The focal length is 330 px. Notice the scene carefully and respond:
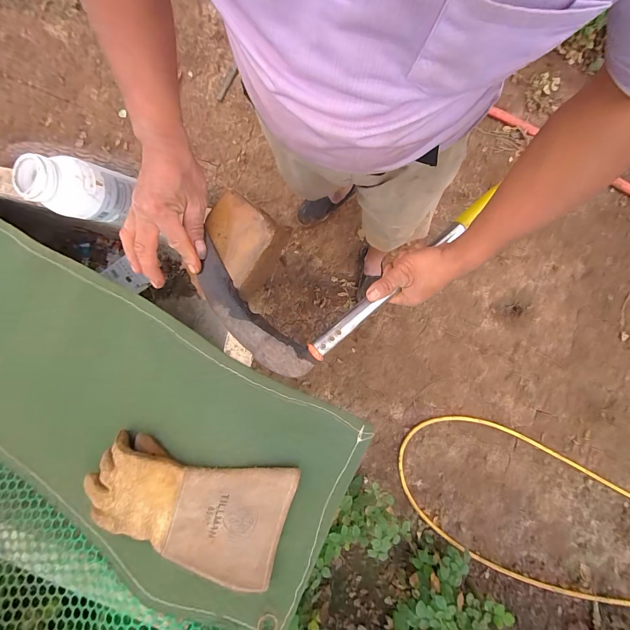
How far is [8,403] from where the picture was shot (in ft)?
2.113

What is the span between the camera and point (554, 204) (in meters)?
0.303

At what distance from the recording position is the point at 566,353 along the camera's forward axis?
1.140 m

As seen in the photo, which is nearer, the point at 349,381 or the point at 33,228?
the point at 33,228

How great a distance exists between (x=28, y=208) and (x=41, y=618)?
81.4cm

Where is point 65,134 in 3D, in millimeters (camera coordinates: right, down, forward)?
(-982, -723, 1302)

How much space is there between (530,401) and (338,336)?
107.1 centimetres

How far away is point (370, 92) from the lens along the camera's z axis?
0.266 meters

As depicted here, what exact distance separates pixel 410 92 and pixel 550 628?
1546mm

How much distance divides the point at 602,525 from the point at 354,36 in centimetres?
157.4

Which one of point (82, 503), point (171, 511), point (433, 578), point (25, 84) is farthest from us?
point (25, 84)

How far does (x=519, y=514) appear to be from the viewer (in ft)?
3.799

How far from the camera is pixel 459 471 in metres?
1.151

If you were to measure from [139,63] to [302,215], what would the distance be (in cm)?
90.3

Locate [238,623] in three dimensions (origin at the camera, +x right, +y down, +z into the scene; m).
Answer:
(-0.103, 0.426, 0.495)

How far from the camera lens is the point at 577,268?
1.144m

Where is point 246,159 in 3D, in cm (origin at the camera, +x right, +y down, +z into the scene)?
(-26.1, -61.0, 124.7)

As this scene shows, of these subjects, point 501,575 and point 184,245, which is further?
point 501,575

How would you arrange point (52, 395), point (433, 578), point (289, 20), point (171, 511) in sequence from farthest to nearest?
point (433, 578), point (52, 395), point (171, 511), point (289, 20)

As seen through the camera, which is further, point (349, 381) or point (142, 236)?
point (349, 381)

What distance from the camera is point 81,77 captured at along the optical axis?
1292mm

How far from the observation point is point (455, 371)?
1165 millimetres

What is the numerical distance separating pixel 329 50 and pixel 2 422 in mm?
780
